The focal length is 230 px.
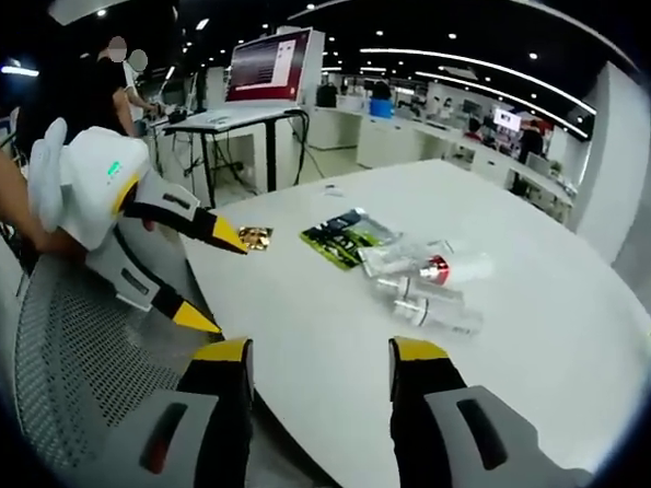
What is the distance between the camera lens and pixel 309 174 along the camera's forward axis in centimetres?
279.3

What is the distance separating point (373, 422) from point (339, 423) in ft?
0.107

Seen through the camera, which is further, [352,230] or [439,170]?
[439,170]

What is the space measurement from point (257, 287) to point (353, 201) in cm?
31.3

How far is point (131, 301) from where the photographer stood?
0.124 m

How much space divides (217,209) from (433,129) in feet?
10.917

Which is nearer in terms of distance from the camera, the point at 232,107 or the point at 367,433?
the point at 367,433

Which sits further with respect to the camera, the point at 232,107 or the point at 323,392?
the point at 232,107

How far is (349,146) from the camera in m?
3.942

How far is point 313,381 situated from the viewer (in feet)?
0.666

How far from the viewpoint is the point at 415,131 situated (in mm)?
2456

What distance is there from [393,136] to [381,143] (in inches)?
8.44

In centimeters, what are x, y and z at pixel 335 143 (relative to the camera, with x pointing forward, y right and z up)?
(377.0, 17.7, 174.0)

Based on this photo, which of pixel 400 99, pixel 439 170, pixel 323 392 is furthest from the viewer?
pixel 400 99

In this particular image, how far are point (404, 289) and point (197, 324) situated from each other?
0.242m

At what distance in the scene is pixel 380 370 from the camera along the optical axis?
0.217 meters

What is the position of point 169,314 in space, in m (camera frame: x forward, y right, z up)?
(0.146, -0.122, -0.056)

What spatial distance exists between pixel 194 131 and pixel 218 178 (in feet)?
6.468

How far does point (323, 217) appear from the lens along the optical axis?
45.3cm

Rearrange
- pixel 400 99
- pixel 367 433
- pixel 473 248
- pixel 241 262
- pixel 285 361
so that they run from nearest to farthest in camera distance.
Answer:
pixel 367 433 → pixel 285 361 → pixel 241 262 → pixel 473 248 → pixel 400 99

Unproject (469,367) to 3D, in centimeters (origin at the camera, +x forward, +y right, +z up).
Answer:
(21.3, 17.6, -15.0)

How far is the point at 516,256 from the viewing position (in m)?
0.409

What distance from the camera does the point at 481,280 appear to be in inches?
13.37
